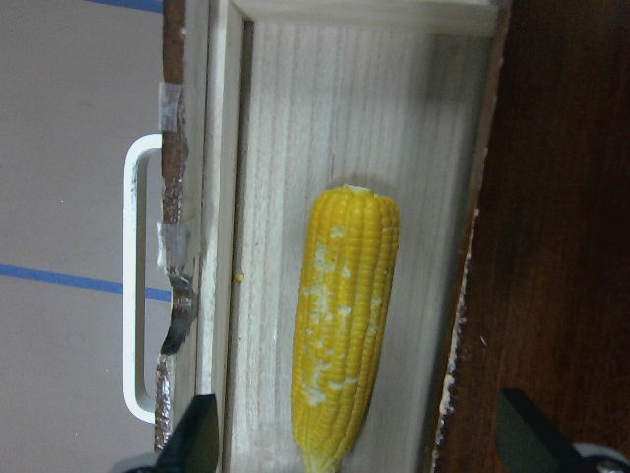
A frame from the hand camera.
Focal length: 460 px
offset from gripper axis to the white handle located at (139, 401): 11.8 cm to the left, 5.1 cm down.
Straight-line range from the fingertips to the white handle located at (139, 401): 16.4 cm.
